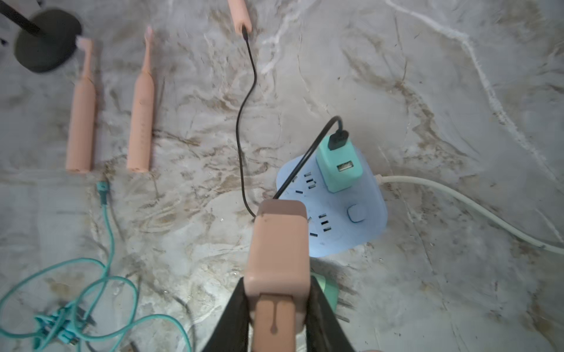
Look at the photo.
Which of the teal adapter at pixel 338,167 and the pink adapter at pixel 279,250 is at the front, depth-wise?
pink adapter
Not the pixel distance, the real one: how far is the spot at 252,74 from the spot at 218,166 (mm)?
130
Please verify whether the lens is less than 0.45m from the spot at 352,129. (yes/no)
Yes.
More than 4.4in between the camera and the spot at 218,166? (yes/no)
Yes.
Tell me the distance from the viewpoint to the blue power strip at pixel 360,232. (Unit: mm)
188
